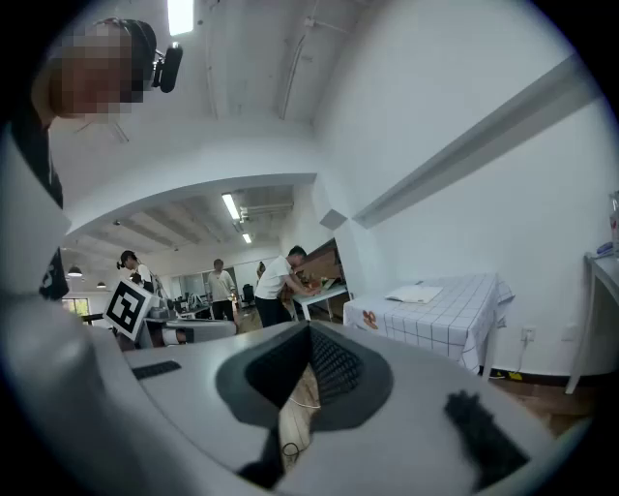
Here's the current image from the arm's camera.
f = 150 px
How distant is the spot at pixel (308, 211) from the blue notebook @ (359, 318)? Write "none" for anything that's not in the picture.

none

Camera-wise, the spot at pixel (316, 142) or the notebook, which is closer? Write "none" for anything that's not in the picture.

The notebook

